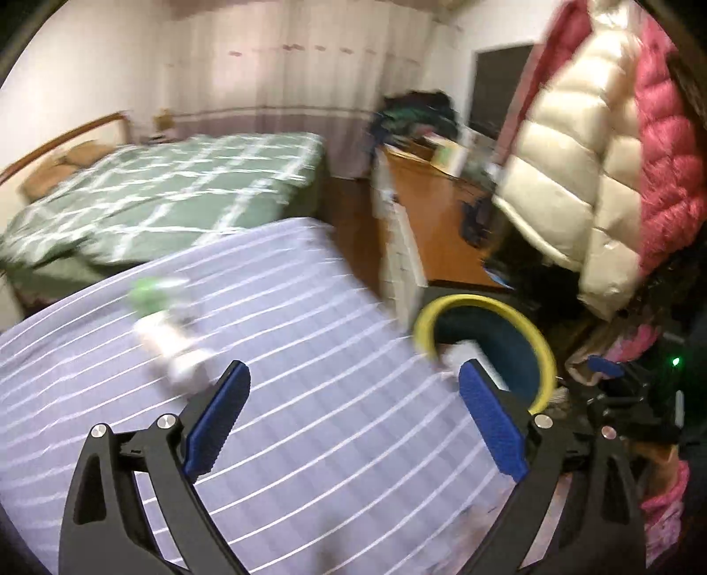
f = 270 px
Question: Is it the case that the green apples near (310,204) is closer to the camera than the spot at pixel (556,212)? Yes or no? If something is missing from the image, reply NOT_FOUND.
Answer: NOT_FOUND

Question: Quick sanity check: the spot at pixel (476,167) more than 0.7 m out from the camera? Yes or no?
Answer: yes

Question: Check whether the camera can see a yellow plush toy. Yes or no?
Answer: no

